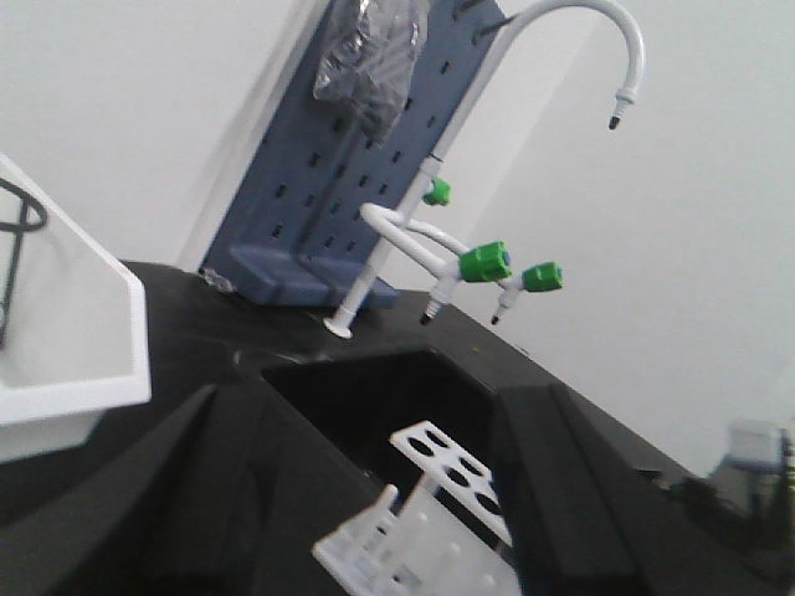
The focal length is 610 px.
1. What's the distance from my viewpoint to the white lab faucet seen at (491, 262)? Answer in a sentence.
Looking through the camera, the white lab faucet seen at (491, 262) is about 652 mm away.
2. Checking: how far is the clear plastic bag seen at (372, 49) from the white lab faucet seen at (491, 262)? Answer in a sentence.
The actual distance between the clear plastic bag seen at (372, 49) and the white lab faucet seen at (491, 262) is close to 292 mm.
